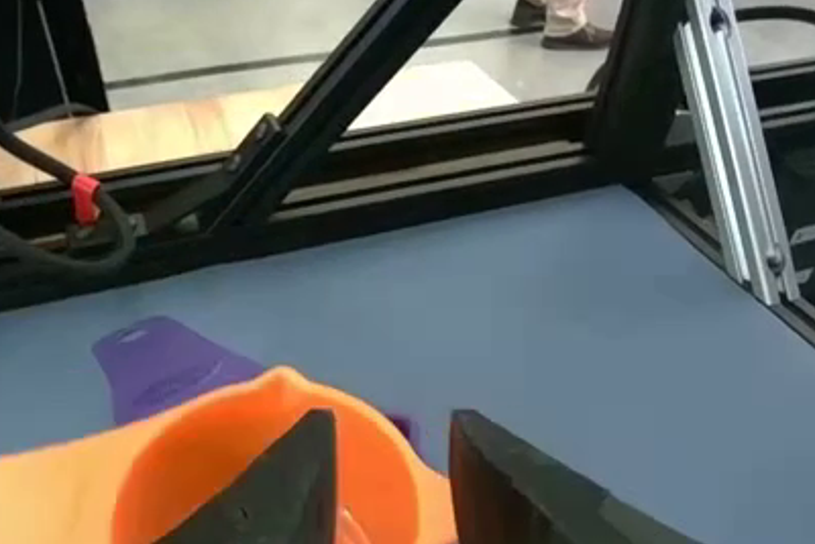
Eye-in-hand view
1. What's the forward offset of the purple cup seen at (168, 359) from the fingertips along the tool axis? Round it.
roughly 0.15 m
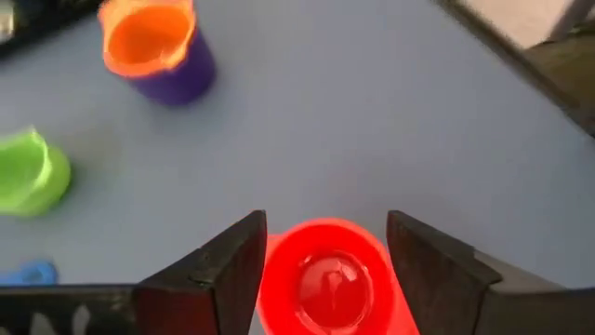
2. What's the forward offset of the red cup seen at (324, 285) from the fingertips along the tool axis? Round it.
roughly 0.06 m
